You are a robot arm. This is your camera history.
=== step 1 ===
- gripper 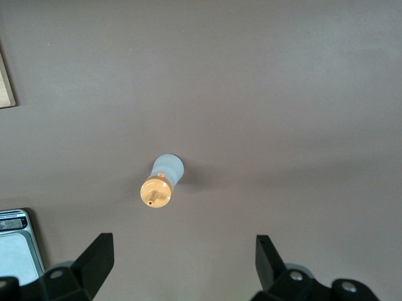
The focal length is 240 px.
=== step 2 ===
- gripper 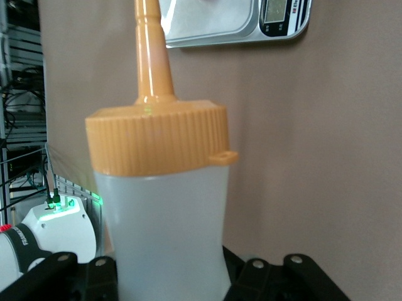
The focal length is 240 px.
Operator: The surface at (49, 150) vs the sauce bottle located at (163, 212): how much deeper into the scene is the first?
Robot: Estimated 571 mm.
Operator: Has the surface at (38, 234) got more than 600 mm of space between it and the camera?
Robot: no
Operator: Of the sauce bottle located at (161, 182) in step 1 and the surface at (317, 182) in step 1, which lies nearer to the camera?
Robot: It looks like the sauce bottle located at (161, 182) in step 1 is nearer.
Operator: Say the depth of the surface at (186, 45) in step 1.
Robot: About 514 mm from the camera.
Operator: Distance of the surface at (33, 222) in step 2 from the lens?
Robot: 494 mm from the camera.
